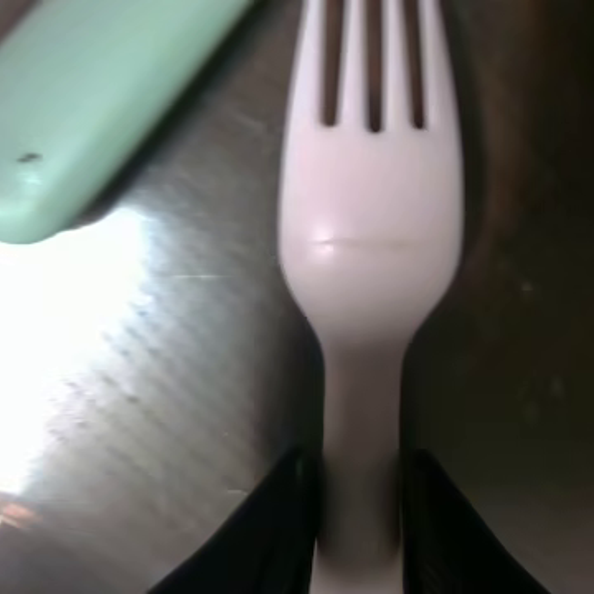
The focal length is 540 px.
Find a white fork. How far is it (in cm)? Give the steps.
Location: (372, 182)
Opposite edges: (294, 296), (441, 296)
Apparent size = 441 - 294 = 147 px
Physical size ≈ 2.4 cm
Depth = focal length * physical size / apparent size = 540 * 2.4 / 147 = 8.8 cm
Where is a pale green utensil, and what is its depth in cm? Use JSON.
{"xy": [47, 122], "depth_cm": 7.5}
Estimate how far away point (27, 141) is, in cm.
7.5
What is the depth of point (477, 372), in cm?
9.5
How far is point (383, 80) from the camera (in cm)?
8.2
